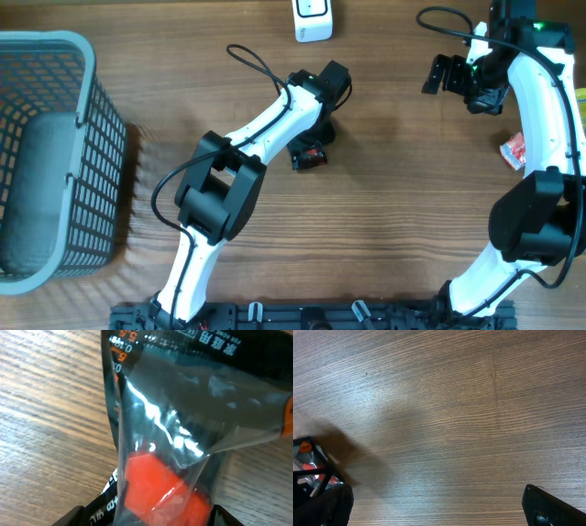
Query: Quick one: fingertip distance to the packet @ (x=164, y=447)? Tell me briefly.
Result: Measured from the fingertips, the packet @ (x=164, y=447) is 38 millimetres away.
